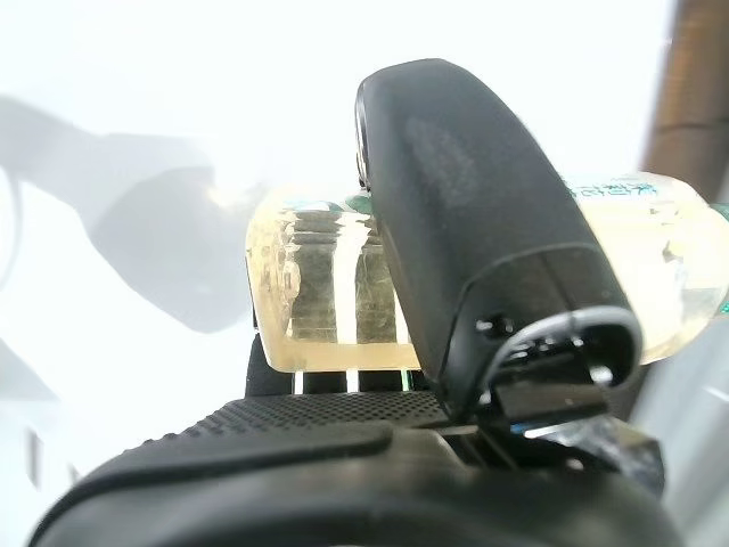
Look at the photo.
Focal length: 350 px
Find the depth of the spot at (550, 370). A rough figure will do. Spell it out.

Five centimetres.

